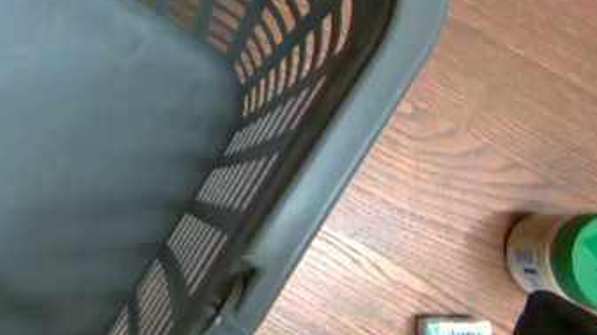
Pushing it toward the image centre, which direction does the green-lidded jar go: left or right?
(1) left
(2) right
(1)
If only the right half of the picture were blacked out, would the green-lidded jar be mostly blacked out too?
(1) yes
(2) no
(1)
